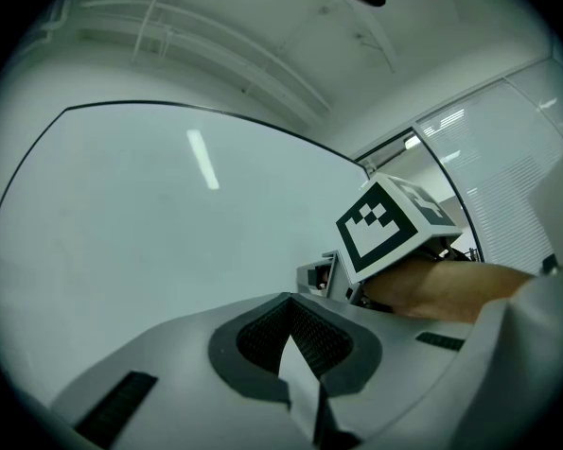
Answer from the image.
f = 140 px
Prompt: Which one is more in the foreground, point (206, 233) or point (252, 102)?
Response: point (206, 233)

Prompt: Which one is more in the foreground, point (250, 127) or point (212, 166)?
Response: point (212, 166)

Prompt: Which one is more in the foreground, point (171, 174) or point (178, 275)?
Response: point (178, 275)

Prompt: Determine whether point (395, 130) is located at a distance greater than 400 millimeters from the camera. (yes/no)
Response: yes

Prompt: distance from point (212, 166) to point (178, 275)?
Response: approx. 194 millimeters

Prompt: How far is point (250, 127) located from point (171, 174)?
Response: approx. 239 millimeters

